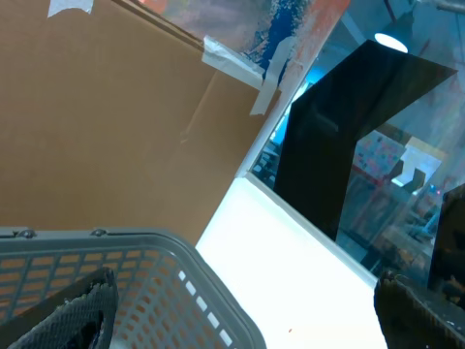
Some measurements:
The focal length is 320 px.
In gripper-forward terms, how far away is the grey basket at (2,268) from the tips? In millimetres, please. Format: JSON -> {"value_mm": 235}
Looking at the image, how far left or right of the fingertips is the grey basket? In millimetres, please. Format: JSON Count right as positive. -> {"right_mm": -311}
